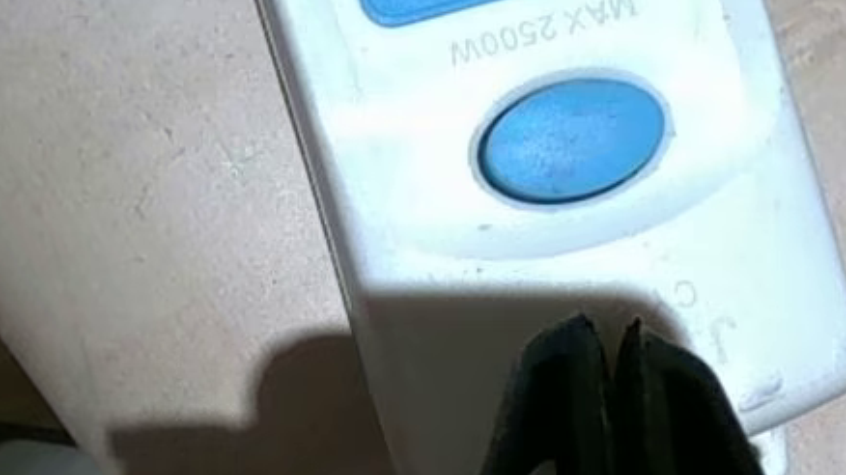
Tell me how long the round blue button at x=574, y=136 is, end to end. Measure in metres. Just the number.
0.020
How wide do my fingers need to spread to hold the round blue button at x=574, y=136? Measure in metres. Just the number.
0.012
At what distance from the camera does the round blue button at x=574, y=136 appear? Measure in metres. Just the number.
0.132
